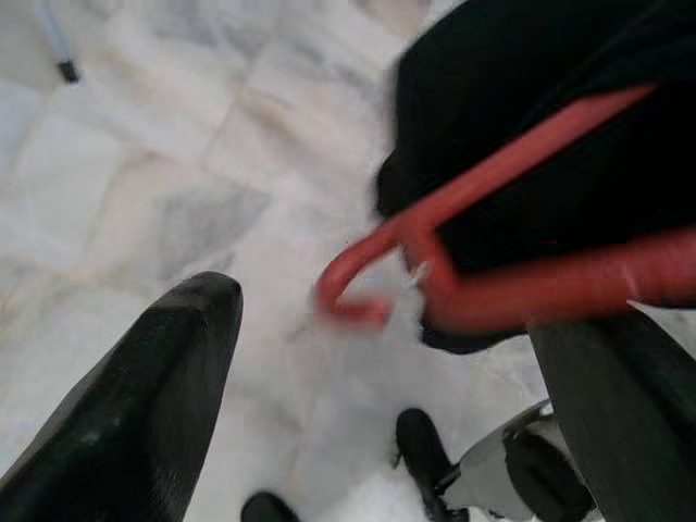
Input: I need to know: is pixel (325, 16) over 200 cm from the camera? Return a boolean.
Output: False
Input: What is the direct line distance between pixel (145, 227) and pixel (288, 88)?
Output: Close to 38.9 cm.
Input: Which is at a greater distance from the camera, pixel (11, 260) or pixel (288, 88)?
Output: Probably pixel (288, 88).
